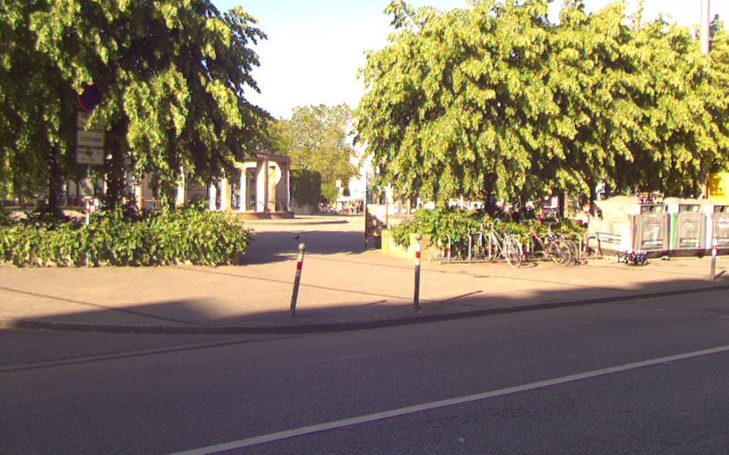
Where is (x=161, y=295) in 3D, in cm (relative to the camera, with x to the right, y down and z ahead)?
(-300, 97, 951)

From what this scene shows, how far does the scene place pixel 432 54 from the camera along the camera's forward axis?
50.5ft

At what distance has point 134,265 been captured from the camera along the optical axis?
514 inches

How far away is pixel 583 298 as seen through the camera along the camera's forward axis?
11.2 m

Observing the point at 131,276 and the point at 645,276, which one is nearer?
the point at 131,276

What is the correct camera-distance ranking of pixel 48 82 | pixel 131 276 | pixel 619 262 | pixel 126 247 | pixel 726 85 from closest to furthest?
pixel 131 276
pixel 48 82
pixel 126 247
pixel 619 262
pixel 726 85

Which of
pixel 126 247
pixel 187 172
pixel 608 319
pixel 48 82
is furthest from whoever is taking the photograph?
pixel 187 172

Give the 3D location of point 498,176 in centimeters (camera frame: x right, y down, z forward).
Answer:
(320, -120, 1576)

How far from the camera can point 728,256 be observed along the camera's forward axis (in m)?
18.3

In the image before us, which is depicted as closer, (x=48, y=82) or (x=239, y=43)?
(x=48, y=82)

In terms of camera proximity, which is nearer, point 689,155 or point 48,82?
point 48,82

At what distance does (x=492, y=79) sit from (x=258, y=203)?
830 inches

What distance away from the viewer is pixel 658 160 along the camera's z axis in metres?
19.2

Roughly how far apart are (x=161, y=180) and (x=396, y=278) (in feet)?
18.6

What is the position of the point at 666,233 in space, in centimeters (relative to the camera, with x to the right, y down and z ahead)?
(817, 13, 1812)

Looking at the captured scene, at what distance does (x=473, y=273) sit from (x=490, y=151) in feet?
13.1

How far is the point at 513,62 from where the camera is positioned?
16.8 m

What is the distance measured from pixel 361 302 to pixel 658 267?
8.59 metres

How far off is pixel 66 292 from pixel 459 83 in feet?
33.1

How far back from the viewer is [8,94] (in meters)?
11.7

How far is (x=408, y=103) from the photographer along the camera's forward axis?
16950mm

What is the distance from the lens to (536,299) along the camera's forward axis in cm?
1064

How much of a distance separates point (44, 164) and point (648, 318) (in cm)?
1179
